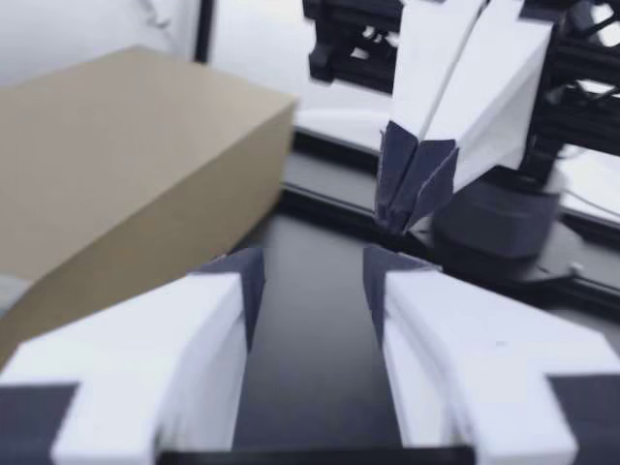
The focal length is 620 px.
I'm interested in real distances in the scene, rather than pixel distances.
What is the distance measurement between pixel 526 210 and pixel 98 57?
42.6 cm

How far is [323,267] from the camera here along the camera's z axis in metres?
0.580

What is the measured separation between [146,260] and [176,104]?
165 mm

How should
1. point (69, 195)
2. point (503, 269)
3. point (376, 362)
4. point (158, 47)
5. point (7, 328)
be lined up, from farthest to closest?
point (158, 47) > point (503, 269) > point (376, 362) > point (69, 195) > point (7, 328)

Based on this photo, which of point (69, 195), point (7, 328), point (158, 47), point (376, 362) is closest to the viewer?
point (7, 328)

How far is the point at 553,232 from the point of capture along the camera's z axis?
2.194ft

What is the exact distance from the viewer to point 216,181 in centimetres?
48.2

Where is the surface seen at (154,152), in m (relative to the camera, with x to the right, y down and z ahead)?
(-0.125, -0.055, 0.442)

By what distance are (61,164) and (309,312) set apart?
227 millimetres

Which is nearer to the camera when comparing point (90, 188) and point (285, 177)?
point (90, 188)

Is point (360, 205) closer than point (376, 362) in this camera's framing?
No

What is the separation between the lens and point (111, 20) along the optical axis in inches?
24.83

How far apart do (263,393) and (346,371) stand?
0.069 meters

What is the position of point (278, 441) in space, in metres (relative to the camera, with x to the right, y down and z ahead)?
(-0.033, 0.138, 0.403)

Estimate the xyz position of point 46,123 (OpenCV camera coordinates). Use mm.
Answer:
(-205, -77, 446)

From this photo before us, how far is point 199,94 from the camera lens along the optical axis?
0.549 m

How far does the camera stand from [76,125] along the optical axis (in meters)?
0.452

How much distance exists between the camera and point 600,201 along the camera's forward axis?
0.814 meters

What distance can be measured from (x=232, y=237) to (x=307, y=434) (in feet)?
0.713

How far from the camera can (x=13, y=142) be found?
41.3cm

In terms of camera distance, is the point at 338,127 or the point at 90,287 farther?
the point at 338,127

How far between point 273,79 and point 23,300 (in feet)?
1.991

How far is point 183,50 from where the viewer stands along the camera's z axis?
779 millimetres
